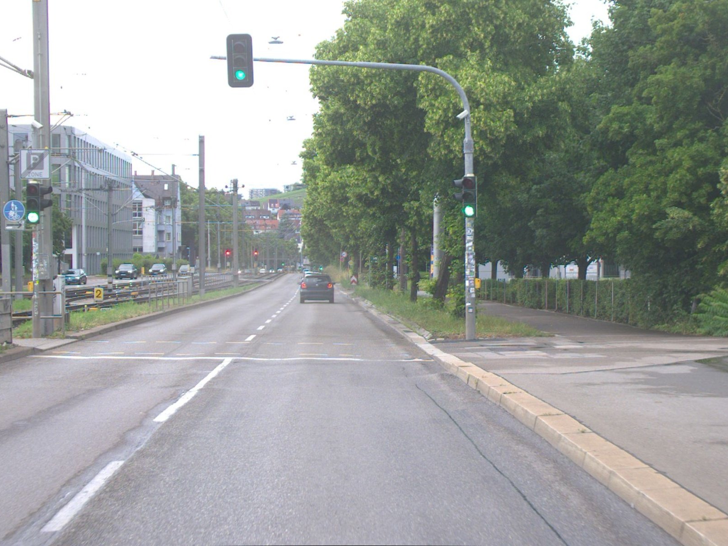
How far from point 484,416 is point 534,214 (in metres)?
45.0

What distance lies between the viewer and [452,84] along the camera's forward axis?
35.3m

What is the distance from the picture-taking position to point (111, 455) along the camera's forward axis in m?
11.8

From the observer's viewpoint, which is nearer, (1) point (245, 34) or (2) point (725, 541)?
(2) point (725, 541)

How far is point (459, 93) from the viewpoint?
35347 millimetres

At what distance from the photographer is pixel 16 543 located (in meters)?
8.20

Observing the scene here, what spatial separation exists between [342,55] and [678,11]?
793cm

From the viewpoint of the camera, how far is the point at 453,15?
36.3 metres

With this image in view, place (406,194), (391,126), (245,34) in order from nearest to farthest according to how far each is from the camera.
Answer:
(245,34) → (391,126) → (406,194)

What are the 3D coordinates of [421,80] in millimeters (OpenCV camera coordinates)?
(1384, -4609, 37669)

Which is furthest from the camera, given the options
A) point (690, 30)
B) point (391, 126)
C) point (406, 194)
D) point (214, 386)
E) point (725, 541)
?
point (406, 194)

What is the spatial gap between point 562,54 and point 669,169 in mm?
7330

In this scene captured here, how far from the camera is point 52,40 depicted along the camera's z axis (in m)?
31.6

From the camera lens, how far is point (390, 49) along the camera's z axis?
124 feet

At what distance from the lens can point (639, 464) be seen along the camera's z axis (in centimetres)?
1067

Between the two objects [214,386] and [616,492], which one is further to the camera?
[214,386]

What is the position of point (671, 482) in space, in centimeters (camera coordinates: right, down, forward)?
(192, 131, 980)

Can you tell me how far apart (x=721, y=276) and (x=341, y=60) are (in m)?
11.0

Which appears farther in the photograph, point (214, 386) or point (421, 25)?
point (421, 25)

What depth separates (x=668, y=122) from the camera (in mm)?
32958

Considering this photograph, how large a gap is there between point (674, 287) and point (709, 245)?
3.16m

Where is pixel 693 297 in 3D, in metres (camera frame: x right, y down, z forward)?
(7.06, 0.52, 33.49)

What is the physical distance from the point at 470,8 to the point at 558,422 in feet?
80.1
